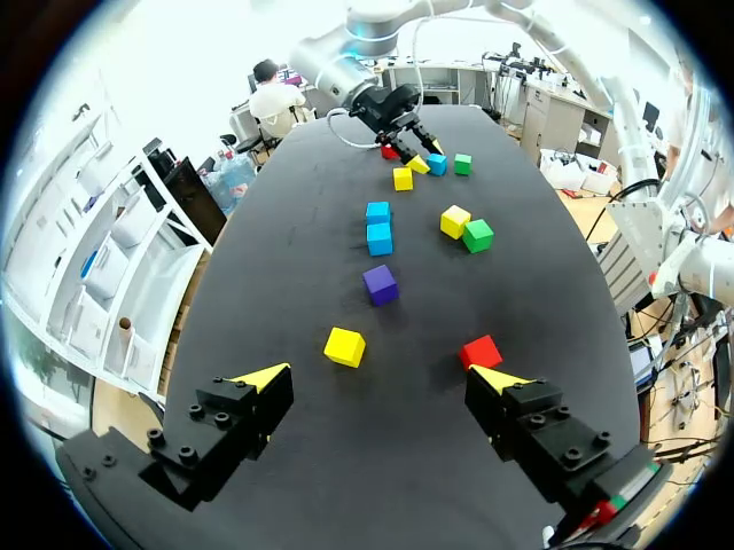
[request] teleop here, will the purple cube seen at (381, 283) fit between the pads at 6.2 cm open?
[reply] Yes.
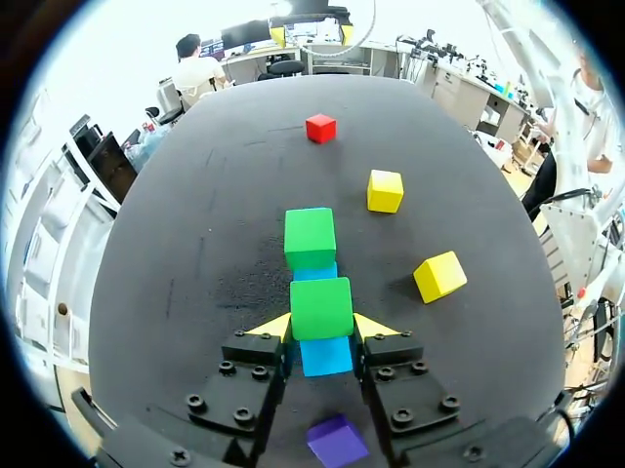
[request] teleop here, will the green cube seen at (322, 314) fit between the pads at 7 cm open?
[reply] Yes.
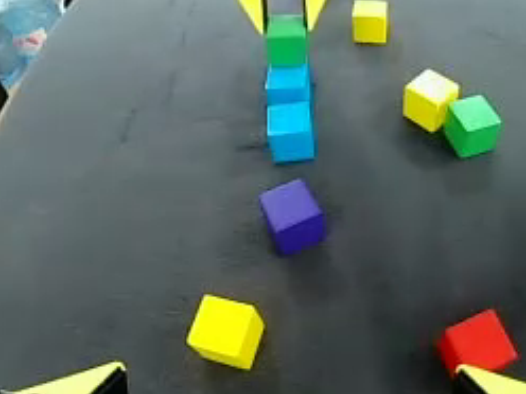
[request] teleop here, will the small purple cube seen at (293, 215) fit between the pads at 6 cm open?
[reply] Yes.
